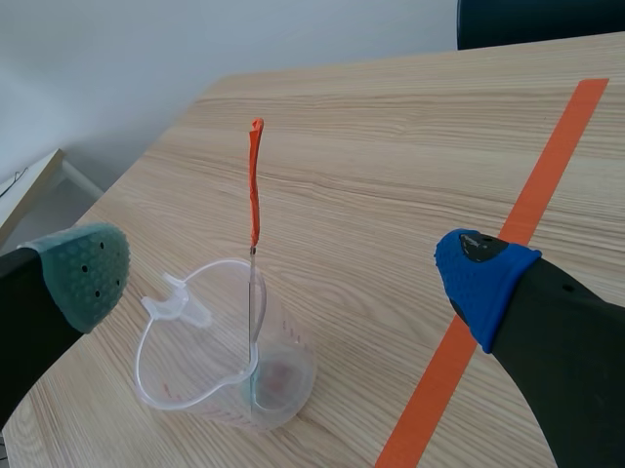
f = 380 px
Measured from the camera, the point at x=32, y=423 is 379 mm away.
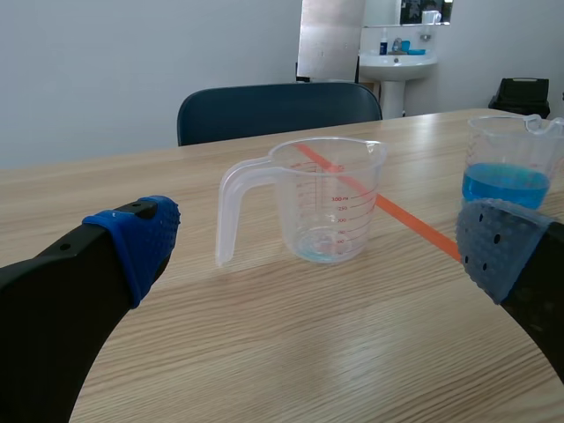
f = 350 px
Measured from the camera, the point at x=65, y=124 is 1329 mm away.
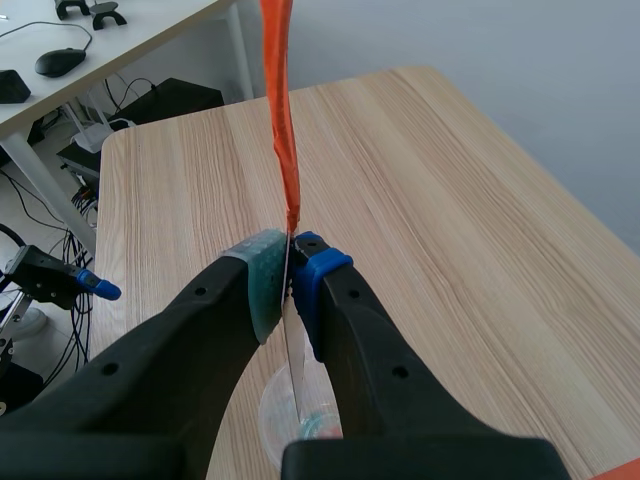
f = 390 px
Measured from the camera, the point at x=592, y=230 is 465 mm away.
